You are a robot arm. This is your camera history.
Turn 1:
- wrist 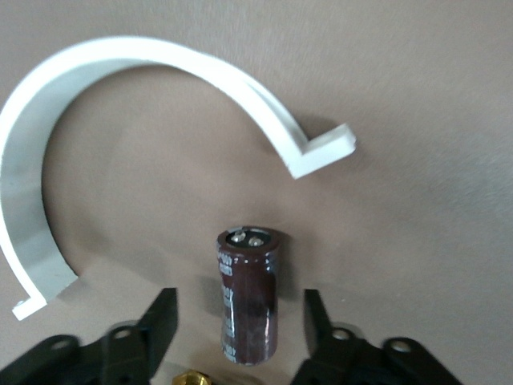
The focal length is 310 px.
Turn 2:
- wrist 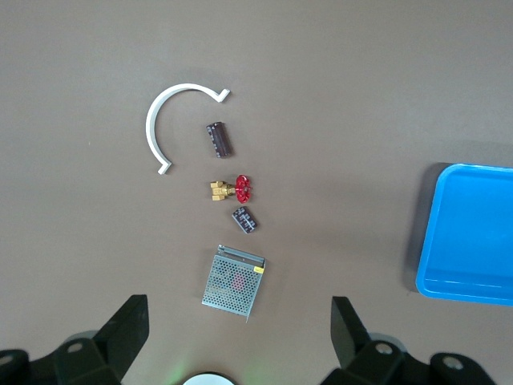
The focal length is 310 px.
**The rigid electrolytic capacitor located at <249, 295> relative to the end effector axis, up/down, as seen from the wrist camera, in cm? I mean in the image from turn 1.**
Up 2.0 centimetres.

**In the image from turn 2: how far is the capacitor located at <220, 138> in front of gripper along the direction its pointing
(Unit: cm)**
About 41.3 centimetres.

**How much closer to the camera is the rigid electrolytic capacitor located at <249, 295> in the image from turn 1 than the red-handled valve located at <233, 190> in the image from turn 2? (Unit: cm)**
44.4 centimetres.

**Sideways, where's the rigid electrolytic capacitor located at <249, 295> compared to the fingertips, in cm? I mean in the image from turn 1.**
Right 0.6 centimetres.

